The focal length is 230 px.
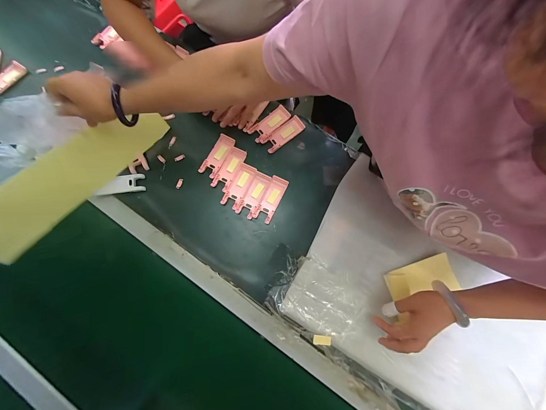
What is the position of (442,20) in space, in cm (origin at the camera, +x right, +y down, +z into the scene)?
(10.9, -11.8, 14.7)

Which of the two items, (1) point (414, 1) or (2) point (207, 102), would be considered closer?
(1) point (414, 1)

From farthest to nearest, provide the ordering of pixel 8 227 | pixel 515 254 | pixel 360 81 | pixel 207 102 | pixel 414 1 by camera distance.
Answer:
1. pixel 8 227
2. pixel 207 102
3. pixel 515 254
4. pixel 360 81
5. pixel 414 1

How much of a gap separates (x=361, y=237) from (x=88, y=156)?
0.595m

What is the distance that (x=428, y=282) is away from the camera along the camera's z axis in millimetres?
446

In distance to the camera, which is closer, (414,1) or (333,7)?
(414,1)

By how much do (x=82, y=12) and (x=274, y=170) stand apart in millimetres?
681

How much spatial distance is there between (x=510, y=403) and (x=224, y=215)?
0.646m

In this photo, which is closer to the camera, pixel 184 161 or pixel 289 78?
pixel 289 78

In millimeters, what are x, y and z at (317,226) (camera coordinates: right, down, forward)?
(97, 47, 504)

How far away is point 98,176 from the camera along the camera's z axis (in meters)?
0.499

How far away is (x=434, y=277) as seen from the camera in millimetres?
446

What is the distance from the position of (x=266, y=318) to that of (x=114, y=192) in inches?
16.54

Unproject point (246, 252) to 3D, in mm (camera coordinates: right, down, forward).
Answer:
(-57, 102, 493)

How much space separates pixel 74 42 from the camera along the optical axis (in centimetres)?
61.3

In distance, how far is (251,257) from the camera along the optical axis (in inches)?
19.37

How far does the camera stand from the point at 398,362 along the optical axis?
1.432ft

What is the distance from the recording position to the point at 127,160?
516 mm

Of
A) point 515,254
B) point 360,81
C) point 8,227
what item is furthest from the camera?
point 8,227

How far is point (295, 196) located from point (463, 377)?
1.552 ft

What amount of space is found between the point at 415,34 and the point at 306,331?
456 mm

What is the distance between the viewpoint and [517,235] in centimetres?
22.9

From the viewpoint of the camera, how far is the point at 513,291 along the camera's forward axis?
1.102 ft
